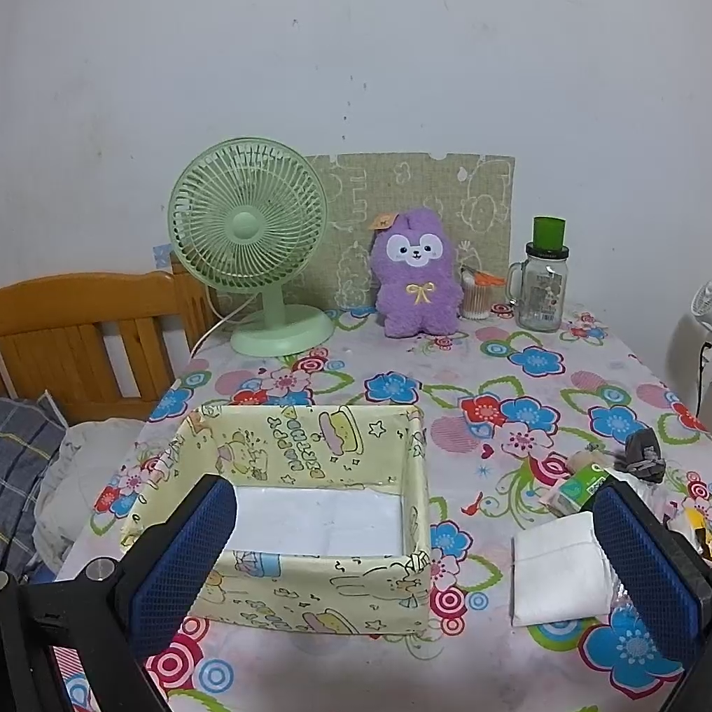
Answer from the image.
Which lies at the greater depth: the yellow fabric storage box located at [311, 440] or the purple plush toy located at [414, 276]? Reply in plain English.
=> Between the purple plush toy located at [414, 276] and the yellow fabric storage box located at [311, 440], the one that lies farther from the camera is the purple plush toy.
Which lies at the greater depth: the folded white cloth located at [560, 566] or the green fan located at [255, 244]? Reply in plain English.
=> Between the green fan located at [255, 244] and the folded white cloth located at [560, 566], the one that lies farther from the camera is the green fan.
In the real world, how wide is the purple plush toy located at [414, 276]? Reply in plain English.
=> The estimated width of the purple plush toy located at [414, 276] is 0.128 m.
